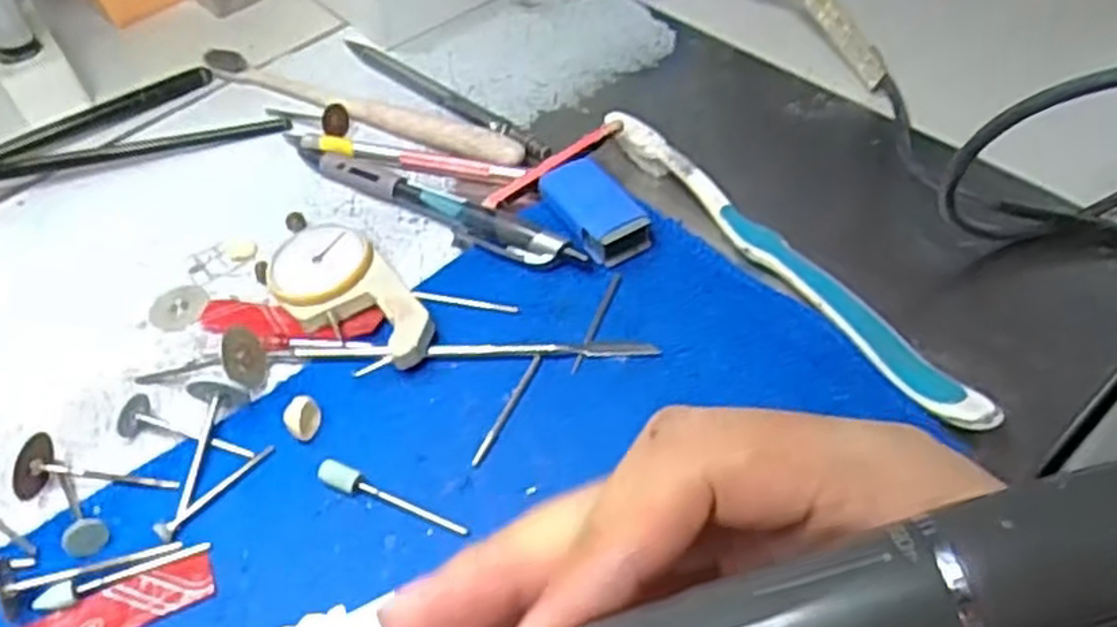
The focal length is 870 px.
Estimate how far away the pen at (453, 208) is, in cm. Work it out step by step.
Edge pixels: (286, 138), (587, 262)
True span across the view: about 12.6 cm
Span in pixels = sqrt((587 - 286)^2 + (262 - 138)^2) = 326 px
Depth = focal length * true span / span in pixels = 870 * 12.6 / 326 = 33.6 cm
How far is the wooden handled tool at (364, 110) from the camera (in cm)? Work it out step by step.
Edge pixels: (203, 59), (524, 159)
True span across the view: about 14.8 cm
Span in pixels = sqrt((524 - 203)^2 + (159 - 59)^2) = 336 px
Depth = focal length * true span / span in pixels = 870 * 14.8 / 336 = 38.3 cm
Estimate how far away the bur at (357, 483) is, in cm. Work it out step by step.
Edge pixels: (318, 467), (468, 535)
True span across the view: about 4.8 cm
Span in pixels = sqrt((468 - 318)^2 + (535 - 467)^2) = 165 px
Depth = focal length * true span / span in pixels = 870 * 4.8 / 165 = 25.3 cm
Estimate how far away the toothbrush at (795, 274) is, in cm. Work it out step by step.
Edge pixels: (604, 120), (990, 430)
True span across the view: about 17.0 cm
Span in pixels = sqrt((990 - 604)^2 + (430 - 120)^2) = 495 px
Depth = focal length * true span / span in pixels = 870 * 17.0 / 495 = 29.9 cm
